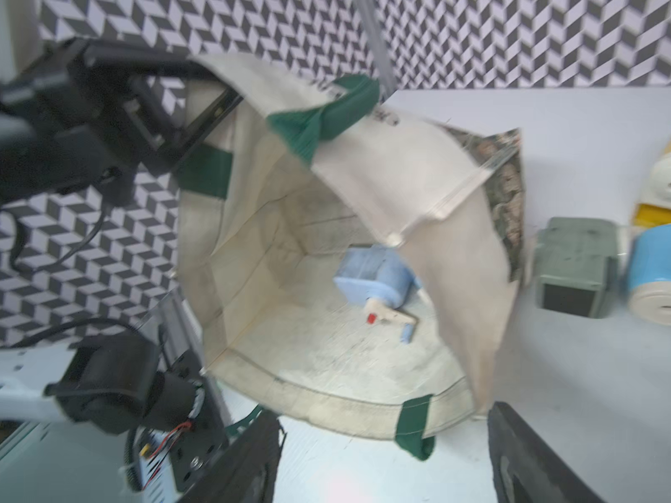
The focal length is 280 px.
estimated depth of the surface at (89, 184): 192 millimeters.
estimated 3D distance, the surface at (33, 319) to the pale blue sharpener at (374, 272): 595 millimeters.
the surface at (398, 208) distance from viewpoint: 157 millimeters.
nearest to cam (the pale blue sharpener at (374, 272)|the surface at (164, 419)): The pale blue sharpener at (374, 272).
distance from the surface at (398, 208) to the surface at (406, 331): 155 millimeters.
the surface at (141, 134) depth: 183 millimeters.
